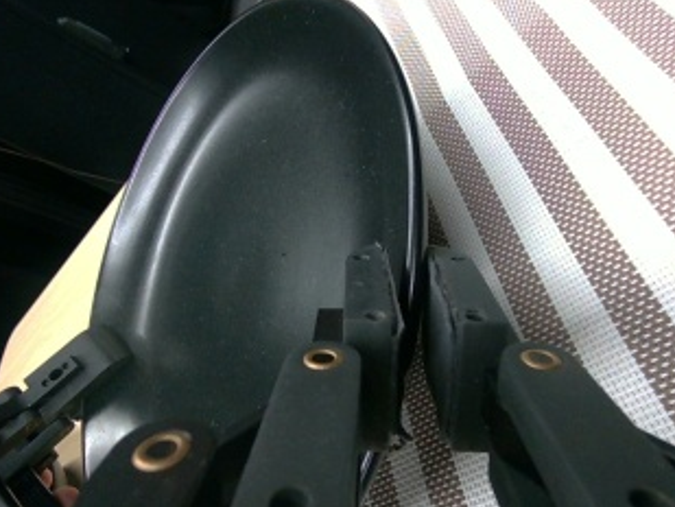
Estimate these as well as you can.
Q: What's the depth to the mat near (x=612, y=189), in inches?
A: ~5.0 in
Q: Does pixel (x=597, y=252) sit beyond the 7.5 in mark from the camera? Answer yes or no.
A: no
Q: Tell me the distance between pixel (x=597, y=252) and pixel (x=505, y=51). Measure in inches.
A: ~3.6 in
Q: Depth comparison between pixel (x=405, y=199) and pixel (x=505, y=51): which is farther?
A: pixel (x=505, y=51)
